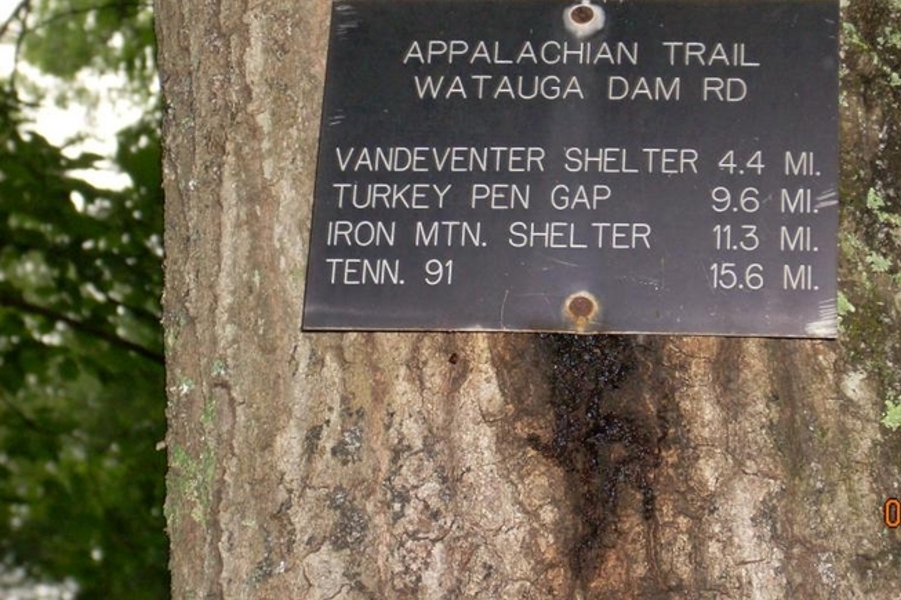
What is the true length of the black metal sign at <577, 168>, not its size in pixels? Give it in inches. 9.6
i need the depth for the black metal sign at <577, 168>
Give it in inches. 33.7
